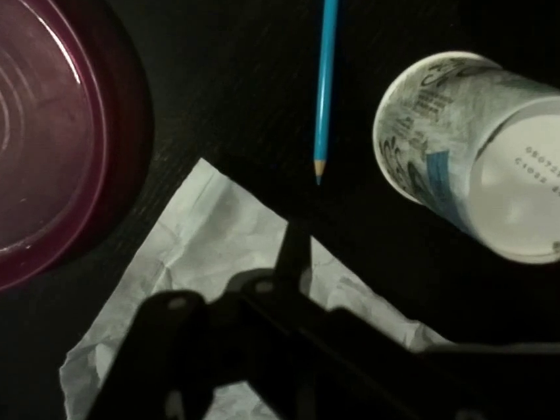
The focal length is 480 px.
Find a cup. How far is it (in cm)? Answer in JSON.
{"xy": [545, 182], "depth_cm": 16.7}
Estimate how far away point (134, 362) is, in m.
0.089
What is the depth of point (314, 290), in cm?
28.2
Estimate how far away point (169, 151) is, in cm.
26.1
